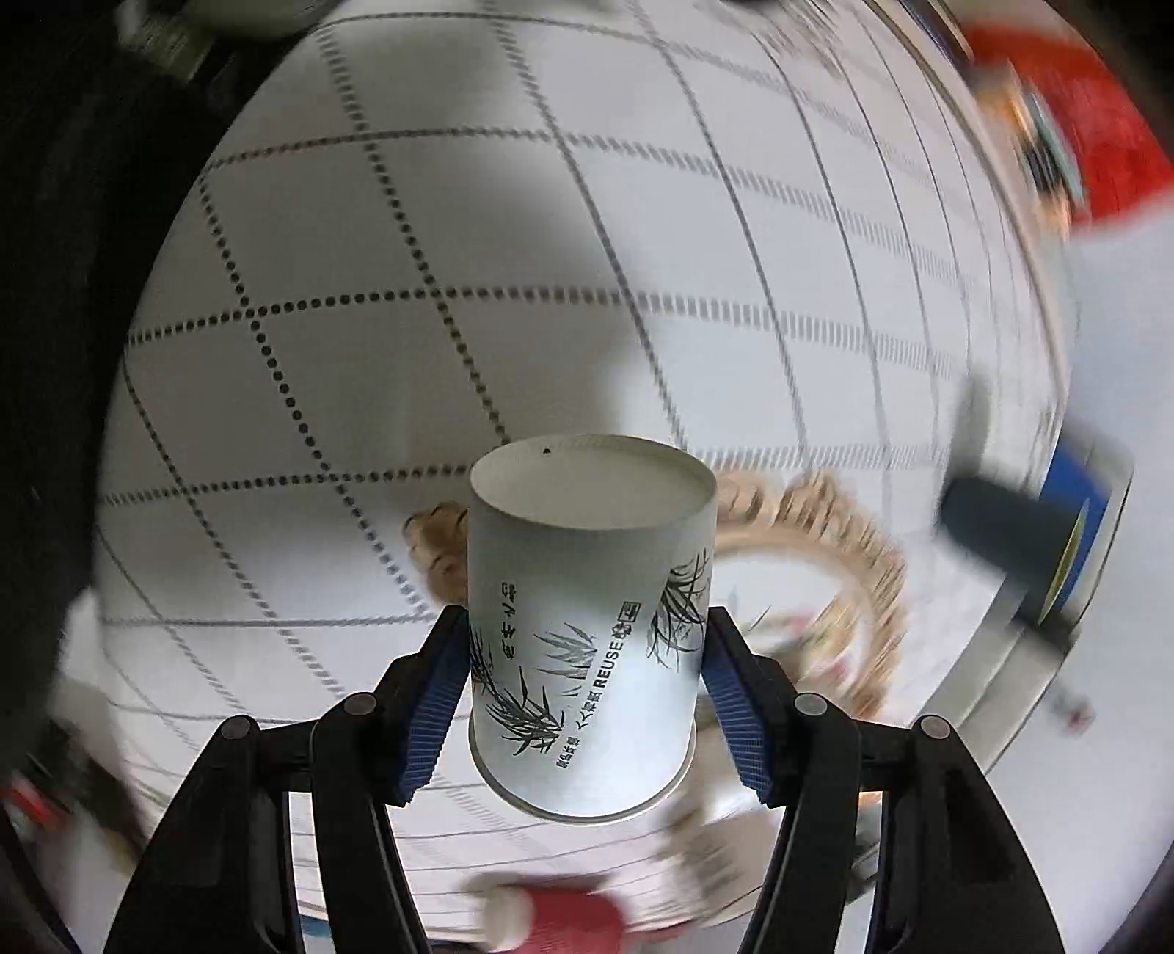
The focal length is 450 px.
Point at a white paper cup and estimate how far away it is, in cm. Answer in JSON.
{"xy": [587, 638], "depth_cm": 8.3}
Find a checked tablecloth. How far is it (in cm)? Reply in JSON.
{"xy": [366, 330], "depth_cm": 12.8}
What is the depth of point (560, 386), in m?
0.154
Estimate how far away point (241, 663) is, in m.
0.150
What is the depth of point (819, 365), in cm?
18.3
